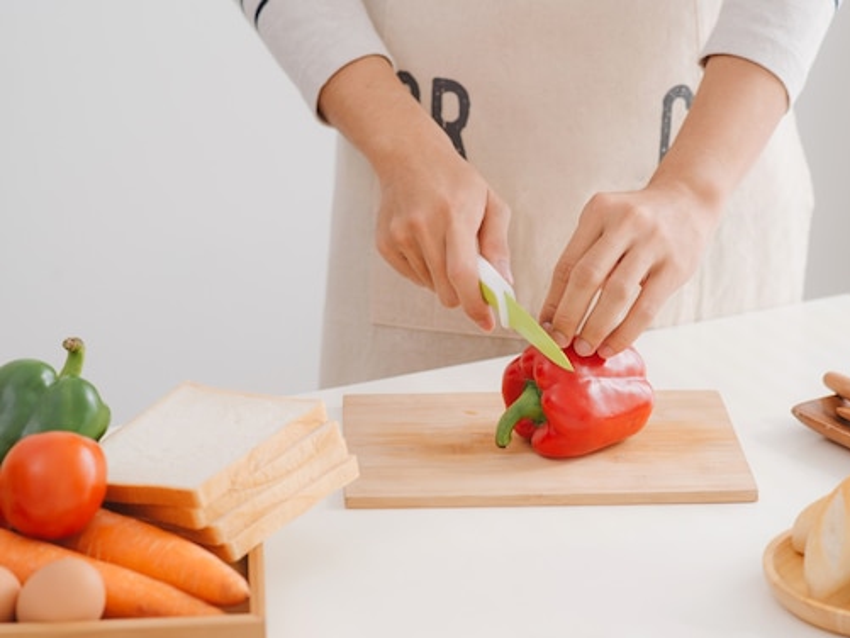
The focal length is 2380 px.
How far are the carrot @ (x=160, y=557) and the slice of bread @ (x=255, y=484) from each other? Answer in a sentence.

A string stretched from the carrot @ (x=160, y=557) to the slice of bread @ (x=255, y=484) would measure 0.09m.

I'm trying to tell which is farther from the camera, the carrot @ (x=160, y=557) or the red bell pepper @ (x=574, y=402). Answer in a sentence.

Of the pair the carrot @ (x=160, y=557) and the red bell pepper @ (x=574, y=402), the one farther out is the red bell pepper.

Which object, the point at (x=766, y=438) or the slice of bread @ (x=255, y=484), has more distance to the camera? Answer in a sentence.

Seen from the camera, of the point at (x=766, y=438) and the slice of bread @ (x=255, y=484) the further one is the point at (x=766, y=438).

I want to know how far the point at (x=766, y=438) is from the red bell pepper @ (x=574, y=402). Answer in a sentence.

The distance from the point at (x=766, y=438) to the red bell pepper @ (x=574, y=402) is 0.15m.

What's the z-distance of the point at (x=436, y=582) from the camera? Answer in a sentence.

Seen from the camera, the point at (x=436, y=582) lies at a depth of 1.38m.

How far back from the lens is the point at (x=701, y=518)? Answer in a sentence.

Along the camera's viewing axis, the point at (x=701, y=518) is 1.47m out.

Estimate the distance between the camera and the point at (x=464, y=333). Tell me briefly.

The point at (x=464, y=333) appears at a camera distance of 1.83m.

